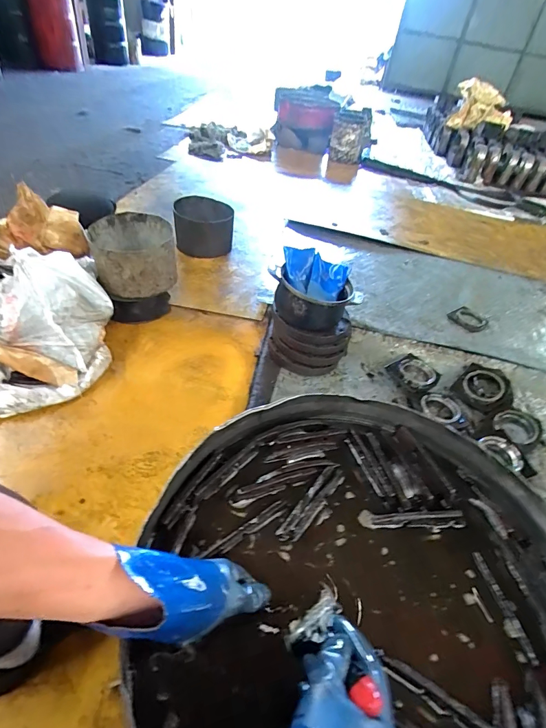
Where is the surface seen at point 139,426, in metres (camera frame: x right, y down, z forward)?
(-0.371, 0.173, 1.069)

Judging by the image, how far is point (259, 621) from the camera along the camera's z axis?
46.1 centimetres

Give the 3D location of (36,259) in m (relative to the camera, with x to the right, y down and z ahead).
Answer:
(-0.675, -0.298, 1.096)

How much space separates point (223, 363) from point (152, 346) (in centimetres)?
25.0

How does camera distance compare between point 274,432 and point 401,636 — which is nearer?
point 401,636

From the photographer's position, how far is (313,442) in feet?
2.096

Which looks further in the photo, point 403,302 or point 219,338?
point 403,302

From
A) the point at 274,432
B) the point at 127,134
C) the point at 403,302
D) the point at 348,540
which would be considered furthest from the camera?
the point at 127,134

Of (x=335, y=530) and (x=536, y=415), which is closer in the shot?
(x=335, y=530)

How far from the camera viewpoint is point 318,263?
1.213 m

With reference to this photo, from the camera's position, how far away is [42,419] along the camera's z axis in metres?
1.033

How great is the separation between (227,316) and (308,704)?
126.6 cm

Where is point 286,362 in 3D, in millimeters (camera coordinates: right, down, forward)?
(43, -3, 1237)

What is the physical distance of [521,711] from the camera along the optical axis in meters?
0.418

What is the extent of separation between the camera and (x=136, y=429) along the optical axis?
1058 mm

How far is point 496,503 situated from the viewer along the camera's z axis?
0.602 m

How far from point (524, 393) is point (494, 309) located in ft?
1.856

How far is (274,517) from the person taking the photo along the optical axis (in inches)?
21.49

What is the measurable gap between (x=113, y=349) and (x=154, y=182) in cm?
130.2

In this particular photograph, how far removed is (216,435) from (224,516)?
11.7cm

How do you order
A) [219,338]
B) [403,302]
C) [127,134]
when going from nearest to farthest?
[219,338], [403,302], [127,134]

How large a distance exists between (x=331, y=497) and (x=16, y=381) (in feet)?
3.062

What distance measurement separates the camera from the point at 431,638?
18.09 inches
